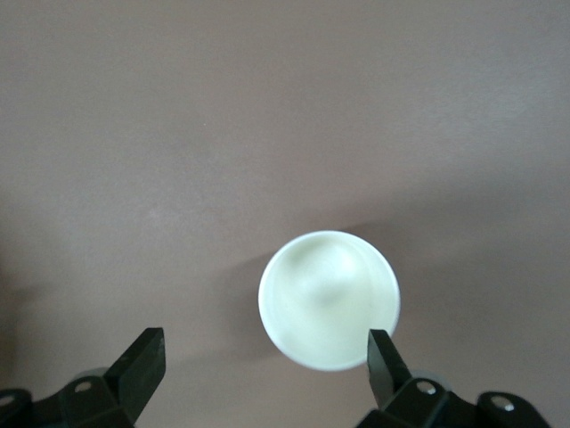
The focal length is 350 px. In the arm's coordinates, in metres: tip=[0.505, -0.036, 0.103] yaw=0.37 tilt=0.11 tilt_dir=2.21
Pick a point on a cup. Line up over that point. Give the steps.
Cup: at (328, 299)
Where the gripper would land: (273, 322)
Offset right in the image ≈ 0.038 m
Offset up in the image ≈ 0.001 m
Image right, in the arm's axes = (cos(yaw), sin(yaw)) = (cos(0.37), sin(0.37)) = (0.932, 0.362)
Image up, in the arm's axes = (-sin(yaw), cos(yaw)) = (-0.362, 0.932)
Move = offset right × image right + offset up × image up = 0.038 × (0.932, 0.362) + 0.001 × (-0.362, 0.932) = (0.035, 0.015) m
Target = tip + move = (0.505, -0.036) + (0.035, 0.015) = (0.540, -0.021) m
Distance to move = √(0.035² + 0.015²) = 0.038 m
Lined up before the move (within 0.02 m)? 0.038 ≥ 0.02, so no
